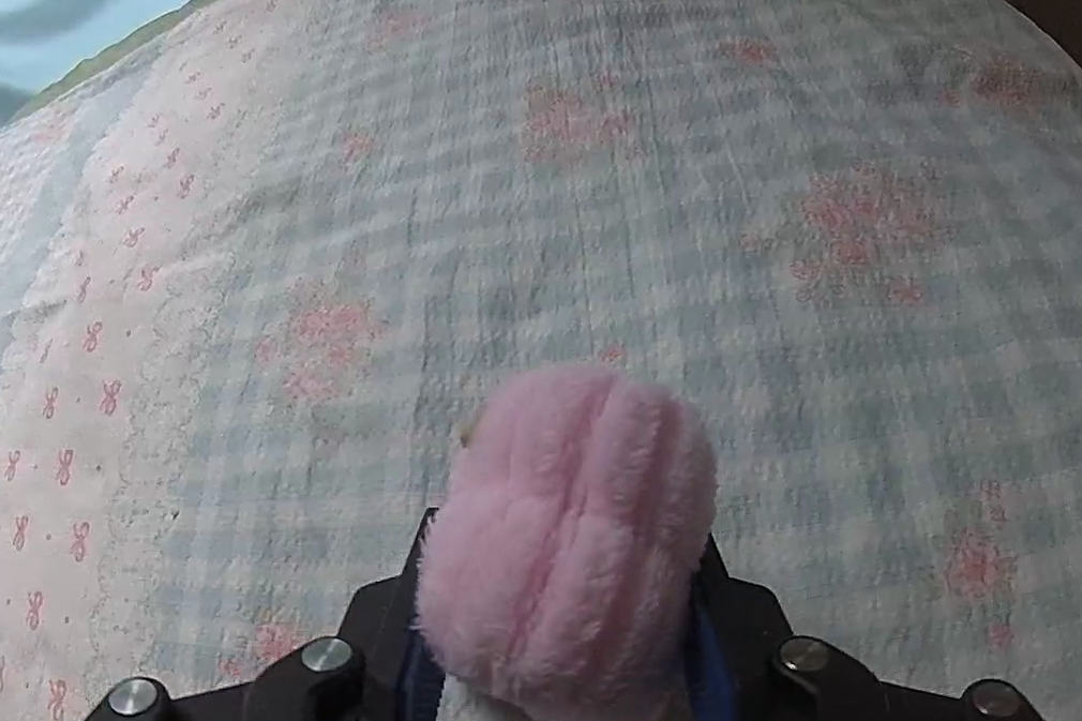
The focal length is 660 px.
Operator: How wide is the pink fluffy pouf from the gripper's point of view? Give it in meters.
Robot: about 0.039m
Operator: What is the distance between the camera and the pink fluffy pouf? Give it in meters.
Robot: about 0.090m
